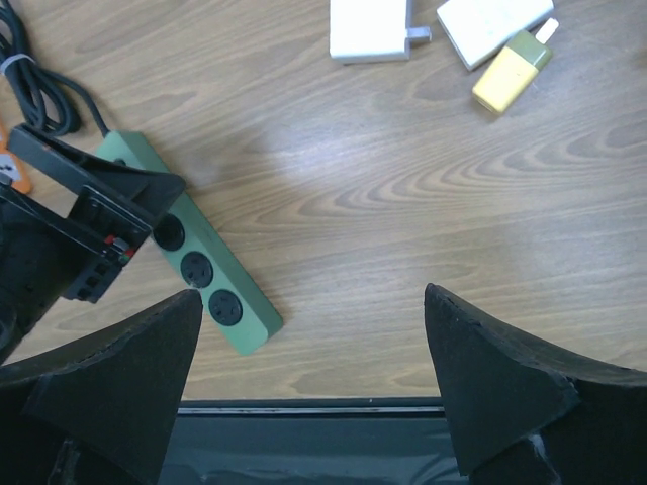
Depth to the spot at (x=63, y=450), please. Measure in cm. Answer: Approx. 7.2 cm.
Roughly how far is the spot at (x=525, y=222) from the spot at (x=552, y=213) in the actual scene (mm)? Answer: Approx. 19 mm.
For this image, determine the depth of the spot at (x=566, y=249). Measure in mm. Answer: Approx. 295 mm.
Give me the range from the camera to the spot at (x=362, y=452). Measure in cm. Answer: Approx. 38.9 cm.
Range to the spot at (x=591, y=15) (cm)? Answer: Approx. 26.2 cm.
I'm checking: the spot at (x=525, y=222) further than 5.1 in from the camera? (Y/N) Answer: Y.
